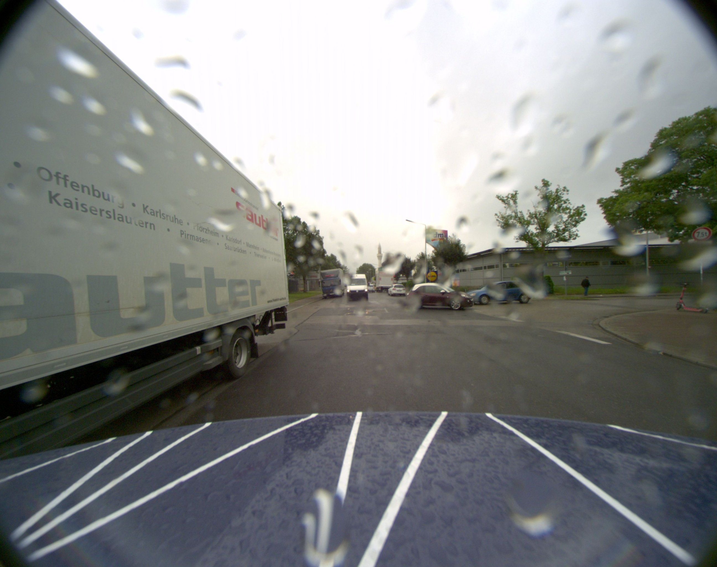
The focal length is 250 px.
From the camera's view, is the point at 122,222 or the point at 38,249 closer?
the point at 38,249

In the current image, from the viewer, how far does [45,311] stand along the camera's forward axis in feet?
5.62

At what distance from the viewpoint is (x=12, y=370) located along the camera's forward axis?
153 cm

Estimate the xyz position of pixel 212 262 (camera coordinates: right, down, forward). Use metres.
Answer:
(-2.12, -0.34, 3.64)

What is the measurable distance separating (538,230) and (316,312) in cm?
1811

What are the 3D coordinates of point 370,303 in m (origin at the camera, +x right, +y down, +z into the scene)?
(0.85, 1.39, 20.45)

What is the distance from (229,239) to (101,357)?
256cm

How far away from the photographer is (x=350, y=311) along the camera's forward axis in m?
15.4

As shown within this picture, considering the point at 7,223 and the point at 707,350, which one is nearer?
the point at 7,223

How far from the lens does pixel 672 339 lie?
6816mm

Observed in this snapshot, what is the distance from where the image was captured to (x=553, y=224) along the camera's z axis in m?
19.1

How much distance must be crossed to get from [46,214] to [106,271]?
1.75ft

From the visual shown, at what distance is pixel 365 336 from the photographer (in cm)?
810

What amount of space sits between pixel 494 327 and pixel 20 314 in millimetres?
10363

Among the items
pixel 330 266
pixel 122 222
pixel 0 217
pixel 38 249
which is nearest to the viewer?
pixel 0 217

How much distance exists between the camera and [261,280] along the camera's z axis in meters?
5.45

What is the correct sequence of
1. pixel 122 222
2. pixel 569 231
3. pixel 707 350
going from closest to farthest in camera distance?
pixel 122 222
pixel 707 350
pixel 569 231

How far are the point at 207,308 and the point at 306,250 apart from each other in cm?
2621

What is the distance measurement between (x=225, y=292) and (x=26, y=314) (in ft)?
7.76

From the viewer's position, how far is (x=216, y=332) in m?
3.51

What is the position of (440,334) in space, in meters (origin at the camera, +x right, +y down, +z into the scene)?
(2.57, 1.54, 8.03)

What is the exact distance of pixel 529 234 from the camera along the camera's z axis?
20.5 m

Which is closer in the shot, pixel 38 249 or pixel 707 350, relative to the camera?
pixel 38 249
